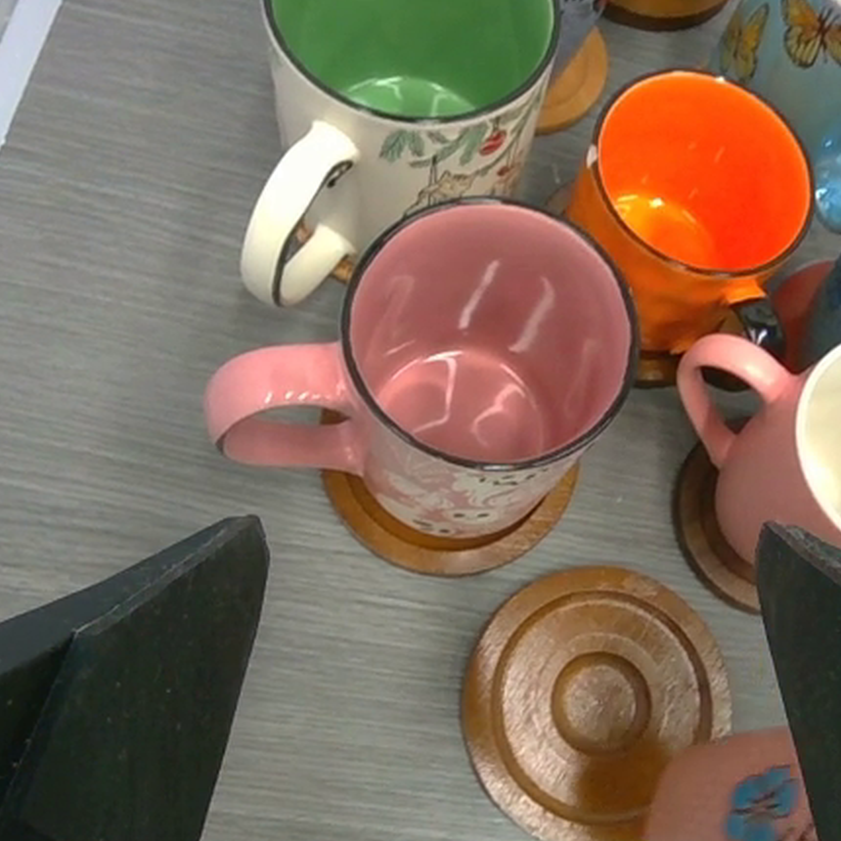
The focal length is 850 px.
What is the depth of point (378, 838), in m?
0.315
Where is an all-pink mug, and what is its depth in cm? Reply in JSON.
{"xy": [480, 362], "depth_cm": 34.9}
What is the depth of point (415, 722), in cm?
32.9
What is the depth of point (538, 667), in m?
0.334
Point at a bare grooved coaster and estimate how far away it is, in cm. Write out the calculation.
Location: (595, 695)
Opposite edges: (500, 810), (673, 595)
Size in pixels = sqrt((673 - 500)**2 + (810 - 595)**2) = 276 px
Real size ~ 10.8 cm
Distance from the camera = focal length * real size / size in pixels = 850 * 10.8 / 276 = 33.3 cm
